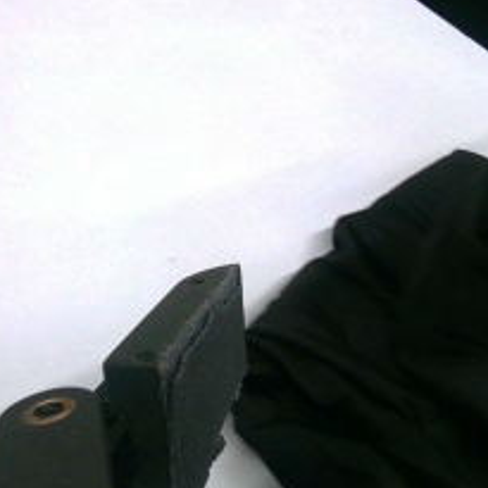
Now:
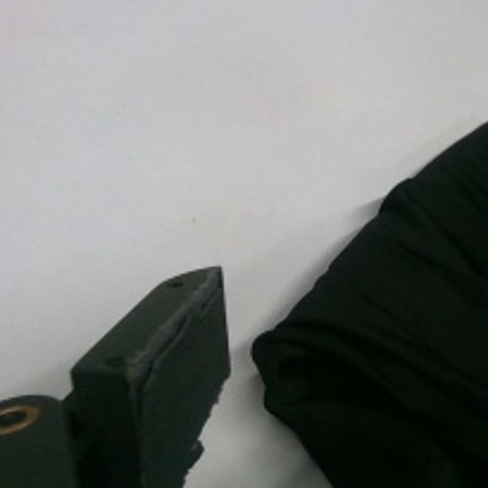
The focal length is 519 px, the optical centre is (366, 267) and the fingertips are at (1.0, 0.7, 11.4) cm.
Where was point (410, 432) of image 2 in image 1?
[367, 452]
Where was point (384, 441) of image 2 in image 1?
[343, 461]
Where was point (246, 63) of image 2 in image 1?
[220, 109]
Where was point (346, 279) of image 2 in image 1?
[298, 303]
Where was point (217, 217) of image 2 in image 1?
[191, 256]
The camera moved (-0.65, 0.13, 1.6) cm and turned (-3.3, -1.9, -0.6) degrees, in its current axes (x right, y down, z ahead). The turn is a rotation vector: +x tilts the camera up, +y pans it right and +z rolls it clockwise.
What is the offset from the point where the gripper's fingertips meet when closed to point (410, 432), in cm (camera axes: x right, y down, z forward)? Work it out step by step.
Match in image 1: (367, 452)
Lens distortion: small
With the camera's turn undone = (367, 452) rotated by (3.3, 1.9, 0.6) degrees = (382, 419)
Parallax in x = 382 - 410 = -28 px
Pixels from centre = 382 - 366 = 16 px
Depth = (focal length · move right - pixels from centre · move ahead) / parallax = (519 · (-0.65) - 16 · 1.6) / (-28) = (-337.35 - 25.6) / (-28) = -362.95 / (-28) = 13.0 cm
Right of the camera = (x - centre x) · depth / focal length = (410 - 366) · 13.0 / 519 = 1.1 cm
Down from the camera = (y - centre y) · depth / focal length = (432 - 267) · 13.0 / 519 = 4.1 cm
From the fingertips = (right, down, depth) - fingertips = (1.1, 4.1, 13.0) - (1.0, 0.7, 11.4) = (0.1, 3.4, 1.6) cm
Between the fingers? no
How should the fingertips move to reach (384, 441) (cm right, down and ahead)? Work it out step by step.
Match in image 1: (343, 461)
Lens distortion: small
With the camera's turn undone = (343, 461) rotated by (3.3, 1.9, 0.6) degrees = (359, 427)
Parallax in x = 359 - 384 = -25 px
Pixels from centre = 359 - 366 = -7 px
Depth = (focal length · move right - pixels from centre · move ahead) / parallax = (519 · (-0.65) - (-7) · 1.6) / (-25) = (-337.35 - (-11.2)) / (-25) = -326.15 / (-25) = 13.0 cm
Right of the camera = (x - centre x) · depth / focal length = (384 - 366) · 13.0 / 519 = 0.5 cm
Down from the camera = (y - centre y) · depth / focal length = (441 - 267) · 13.0 / 519 = 4.4 cm
From the fingertips = (right, down, depth) - fingertips = (0.5, 4.4, 13.0) - (1.0, 0.7, 11.4) = (-0.5, 3.7, 1.6) cm
Between the fingers? no
